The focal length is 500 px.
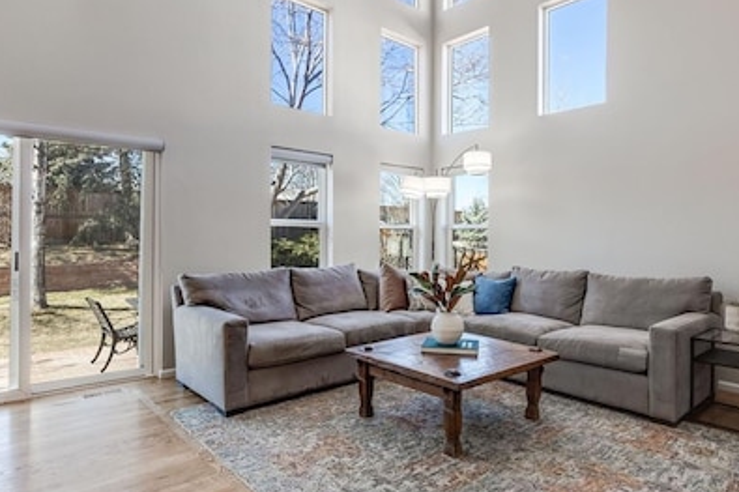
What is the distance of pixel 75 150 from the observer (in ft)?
12.4

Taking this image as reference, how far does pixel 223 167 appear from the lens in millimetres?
4431

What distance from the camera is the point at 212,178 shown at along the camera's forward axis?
172 inches

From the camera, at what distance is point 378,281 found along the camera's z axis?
15.9 feet

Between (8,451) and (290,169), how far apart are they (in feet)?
10.3

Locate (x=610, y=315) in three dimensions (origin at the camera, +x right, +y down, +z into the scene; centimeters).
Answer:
(187, 53, 378)

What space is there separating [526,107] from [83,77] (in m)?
3.88

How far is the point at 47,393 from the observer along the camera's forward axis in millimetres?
3687

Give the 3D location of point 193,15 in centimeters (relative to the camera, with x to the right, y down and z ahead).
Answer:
(-146, -194, 422)

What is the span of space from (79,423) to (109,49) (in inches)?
104

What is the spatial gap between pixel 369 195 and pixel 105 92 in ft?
8.91

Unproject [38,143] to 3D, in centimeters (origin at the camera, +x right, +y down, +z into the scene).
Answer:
(-233, -73, 363)

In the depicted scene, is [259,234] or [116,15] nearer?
[116,15]

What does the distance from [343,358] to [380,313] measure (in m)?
0.79

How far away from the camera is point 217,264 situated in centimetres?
445

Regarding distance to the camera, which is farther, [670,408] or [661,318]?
[661,318]

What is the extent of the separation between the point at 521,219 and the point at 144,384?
3.68 m

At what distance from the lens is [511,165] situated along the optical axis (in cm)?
509

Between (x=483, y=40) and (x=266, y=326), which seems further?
(x=483, y=40)

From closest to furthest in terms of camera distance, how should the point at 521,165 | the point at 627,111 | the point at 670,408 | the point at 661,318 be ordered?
the point at 670,408
the point at 661,318
the point at 627,111
the point at 521,165

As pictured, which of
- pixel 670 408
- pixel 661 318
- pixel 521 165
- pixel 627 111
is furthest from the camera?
pixel 521 165

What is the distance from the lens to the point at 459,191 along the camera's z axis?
5834 millimetres

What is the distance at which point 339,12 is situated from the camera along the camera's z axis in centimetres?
521
